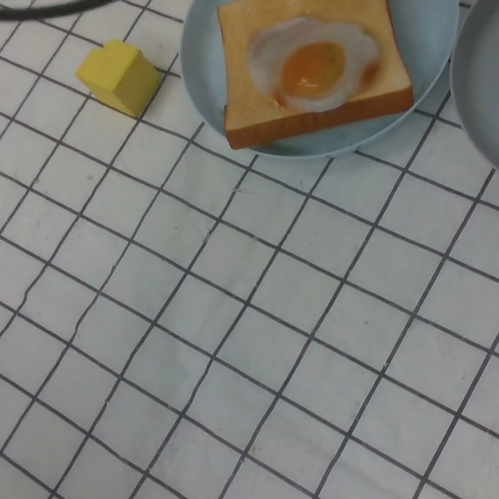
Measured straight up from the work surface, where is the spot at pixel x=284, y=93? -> Its height is 3.5cm.
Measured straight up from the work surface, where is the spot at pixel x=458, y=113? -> Its height is 2.0cm.
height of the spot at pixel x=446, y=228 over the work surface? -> It's 0.0cm up.
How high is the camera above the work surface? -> It's 41.2cm up.
